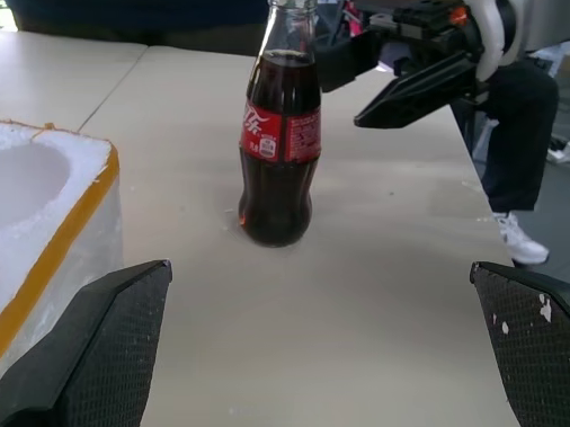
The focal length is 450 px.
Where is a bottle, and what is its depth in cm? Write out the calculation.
Pixel: (279, 147)
Endpoints: (245, 107), (318, 108)
Size in pixels = √((318 - 245)² + (108 - 107)²) = 73 px
Actual size ≈ 4.7 cm
Distance = focal length × actual size / size in pixels = 450 × 4.7 / 73 = 29.0 cm
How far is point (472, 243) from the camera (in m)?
0.366
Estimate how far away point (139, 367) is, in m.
0.082
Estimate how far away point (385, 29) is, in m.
0.308
